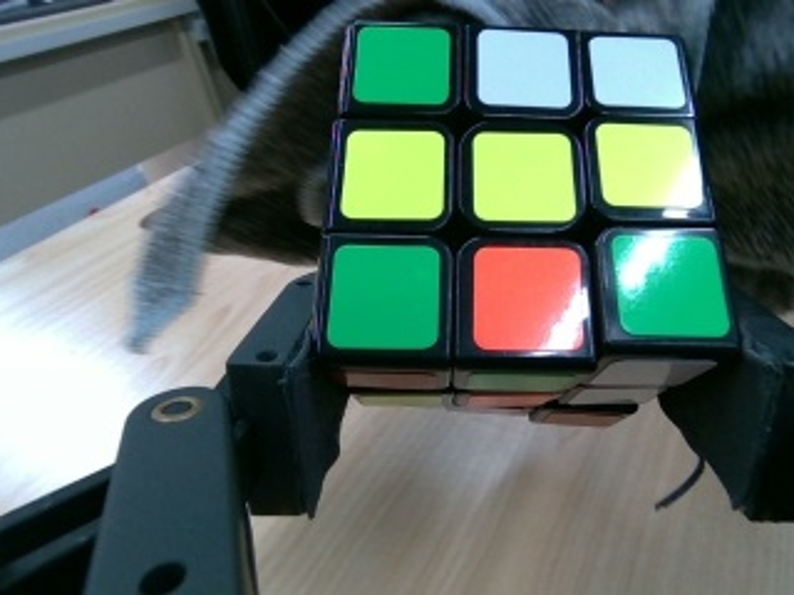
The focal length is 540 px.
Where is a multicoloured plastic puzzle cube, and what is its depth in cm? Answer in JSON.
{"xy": [524, 296], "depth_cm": 7.8}
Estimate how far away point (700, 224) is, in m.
0.081
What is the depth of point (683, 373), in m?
0.084
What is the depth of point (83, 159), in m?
1.477
